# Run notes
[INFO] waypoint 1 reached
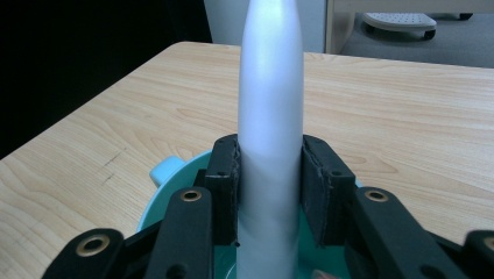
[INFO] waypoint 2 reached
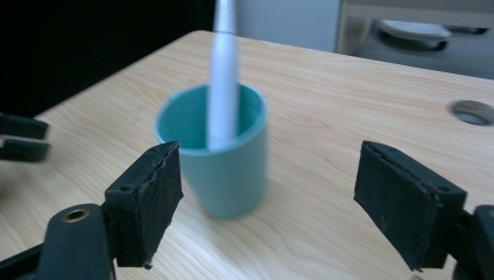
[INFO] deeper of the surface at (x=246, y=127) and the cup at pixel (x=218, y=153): The surface at (x=246, y=127)
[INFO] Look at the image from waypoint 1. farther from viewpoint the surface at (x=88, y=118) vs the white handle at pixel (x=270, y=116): The surface at (x=88, y=118)
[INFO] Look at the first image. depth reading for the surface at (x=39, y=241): 21.9 centimeters
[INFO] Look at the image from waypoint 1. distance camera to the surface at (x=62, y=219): 23.2 centimeters
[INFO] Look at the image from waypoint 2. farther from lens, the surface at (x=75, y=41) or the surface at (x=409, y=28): The surface at (x=409, y=28)
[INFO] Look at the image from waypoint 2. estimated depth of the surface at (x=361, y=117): 31.9 centimeters
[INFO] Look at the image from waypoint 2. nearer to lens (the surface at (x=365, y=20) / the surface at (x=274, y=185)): The surface at (x=274, y=185)
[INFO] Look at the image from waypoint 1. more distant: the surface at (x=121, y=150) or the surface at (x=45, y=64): The surface at (x=45, y=64)
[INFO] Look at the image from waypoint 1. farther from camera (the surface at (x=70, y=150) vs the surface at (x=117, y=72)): The surface at (x=117, y=72)
